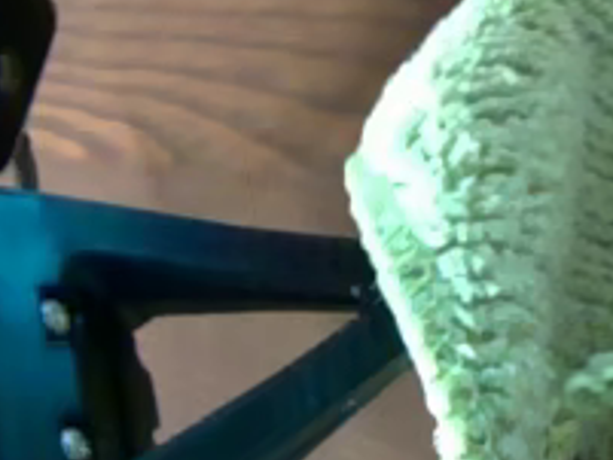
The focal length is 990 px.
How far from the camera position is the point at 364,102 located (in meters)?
0.306

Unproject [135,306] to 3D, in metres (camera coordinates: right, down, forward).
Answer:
(-0.029, 0.013, 0.188)

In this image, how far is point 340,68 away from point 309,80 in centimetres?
1.4

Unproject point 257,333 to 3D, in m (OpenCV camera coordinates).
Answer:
(-0.014, 0.033, 0.332)

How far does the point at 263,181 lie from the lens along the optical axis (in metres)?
0.339

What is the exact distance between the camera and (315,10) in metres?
0.330

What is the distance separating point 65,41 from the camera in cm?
46.1

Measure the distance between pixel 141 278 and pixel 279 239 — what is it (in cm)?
2.4

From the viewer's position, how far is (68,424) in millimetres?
165

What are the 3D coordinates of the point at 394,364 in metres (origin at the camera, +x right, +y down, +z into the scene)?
(0.016, 0.024, 0.178)

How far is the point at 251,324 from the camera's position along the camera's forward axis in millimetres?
335

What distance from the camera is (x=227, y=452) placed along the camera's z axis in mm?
167

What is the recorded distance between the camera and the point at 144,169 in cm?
39.7

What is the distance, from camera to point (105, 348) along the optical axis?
7.15 inches
